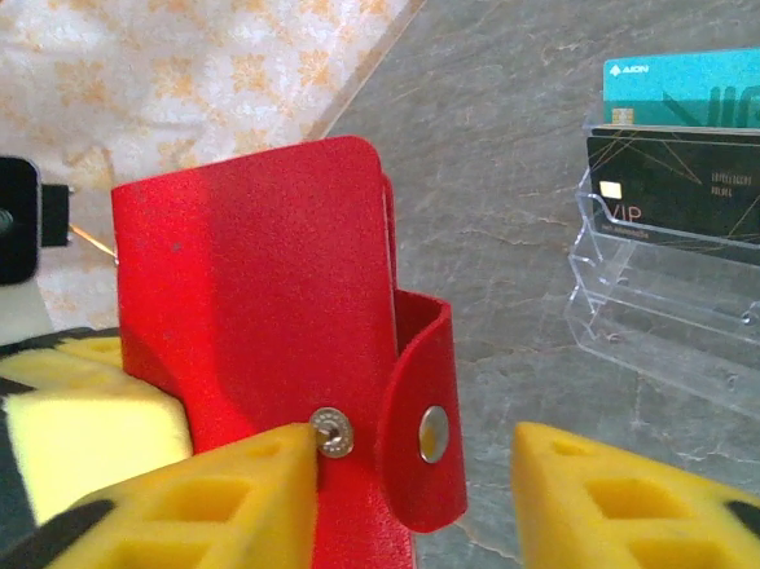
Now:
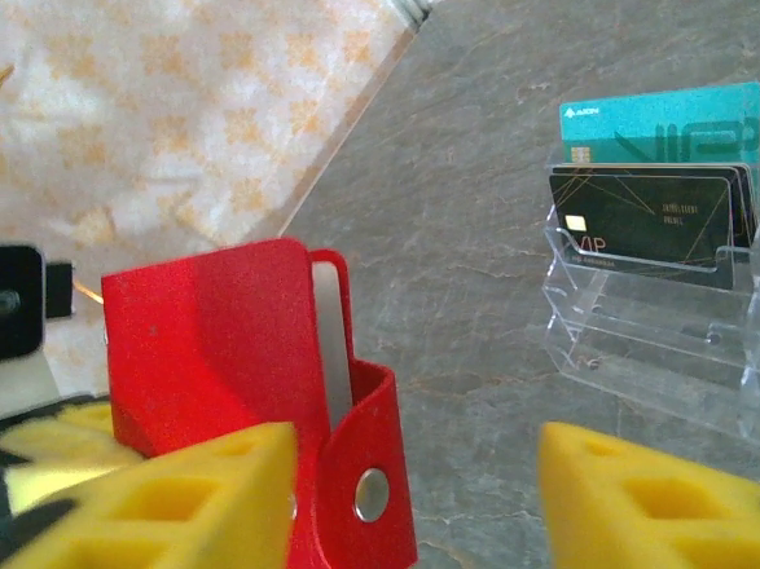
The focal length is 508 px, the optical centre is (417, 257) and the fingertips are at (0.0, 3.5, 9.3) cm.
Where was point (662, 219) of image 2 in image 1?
[709, 189]
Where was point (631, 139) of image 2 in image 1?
[681, 101]
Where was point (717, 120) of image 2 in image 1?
out of view
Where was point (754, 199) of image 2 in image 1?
out of view
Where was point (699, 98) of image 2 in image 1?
out of view
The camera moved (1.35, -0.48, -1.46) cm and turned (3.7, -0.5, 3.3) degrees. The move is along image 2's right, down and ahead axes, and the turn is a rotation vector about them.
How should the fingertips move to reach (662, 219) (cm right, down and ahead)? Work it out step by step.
In image 1: (709, 189)
Lens distortion: small
Corrected for the turn = (709, 189) rotated by (-3.7, 0.5, -3.3) degrees = (709, 205)
Shift in x = 709 - 662 = 47 px
Pixels from centre = 709 - 417 = 292 px
Depth = (focal length * move right - pixels from centre * move ahead) / shift = (508 * 1.35 - 292 * (-1.46)) / 47 = (685.8 - (-426.32)) / 47 = 1112.12 / 47 = 23.7 cm
Right of the camera = (x - centre x) * depth / focal length = (662 - 417) * 23.7 / 508 = 11.4 cm
Down from the camera = (y - centre y) * depth / focal length = (219 - 257) * 23.7 / 508 = -1.8 cm
Offset = (right, down, depth) - fingertips = (11.4, -1.8, 23.7) - (0.0, 3.5, 9.3) = (11.4, -5.3, 14.4) cm
Would closing now pinch that exact spot? no
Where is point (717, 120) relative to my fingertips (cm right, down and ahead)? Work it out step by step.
In image 1: out of view, so can't triangulate
Depth: about 21.0 cm
Right of the camera: about 12.6 cm
Down from the camera: about -5.7 cm
Offset = (right, down, depth) - fingertips = (12.6, -5.7, 21.0) - (0.0, 3.5, 9.3) = (12.6, -9.2, 11.7) cm
Would closing now pinch that exact spot? no
